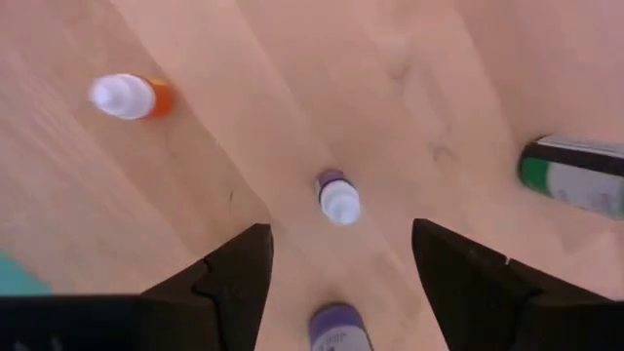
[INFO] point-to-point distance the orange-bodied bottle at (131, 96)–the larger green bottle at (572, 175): 19.6 centimeters.
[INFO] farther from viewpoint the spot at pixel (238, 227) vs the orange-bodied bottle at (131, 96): The spot at pixel (238, 227).
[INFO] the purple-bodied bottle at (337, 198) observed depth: 14.4 centimeters.
